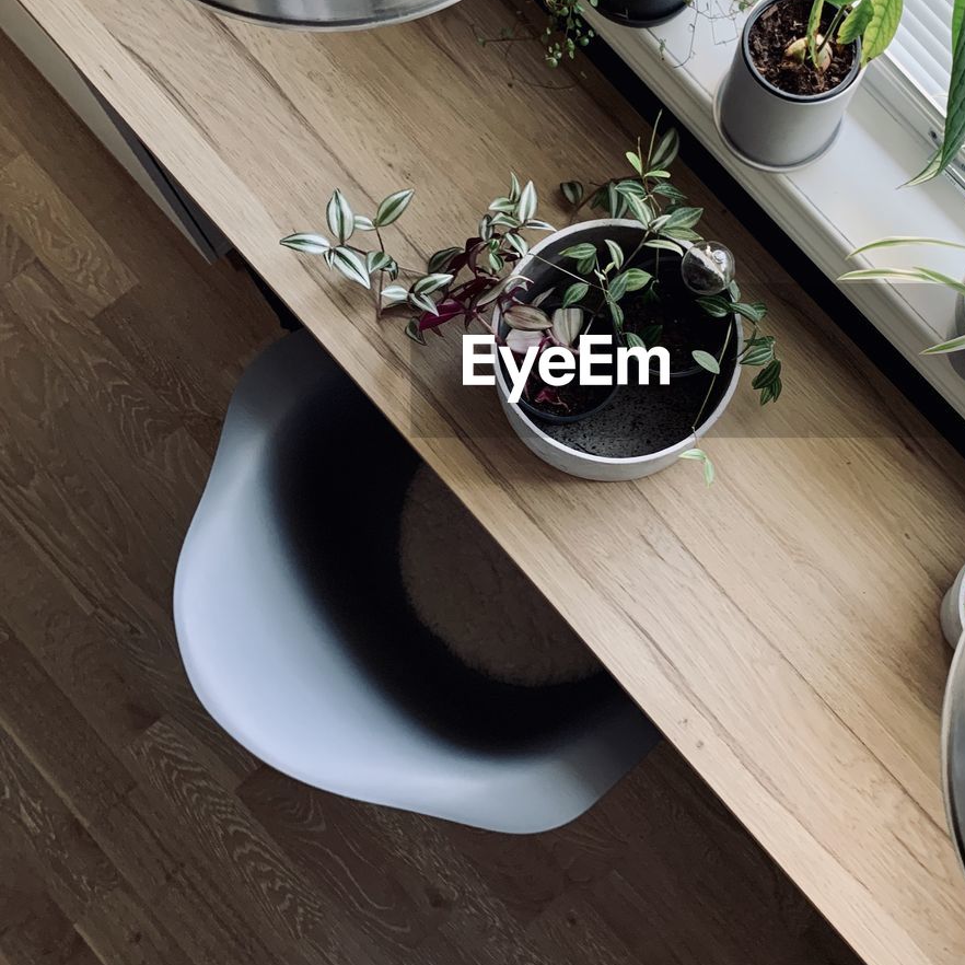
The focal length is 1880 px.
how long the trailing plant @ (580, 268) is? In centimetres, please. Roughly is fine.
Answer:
44 centimeters
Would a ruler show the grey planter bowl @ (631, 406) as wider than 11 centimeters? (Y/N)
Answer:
Y
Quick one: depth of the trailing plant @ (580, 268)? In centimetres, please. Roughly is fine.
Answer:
165 centimeters
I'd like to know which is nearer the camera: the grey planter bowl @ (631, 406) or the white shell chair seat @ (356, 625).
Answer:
The grey planter bowl
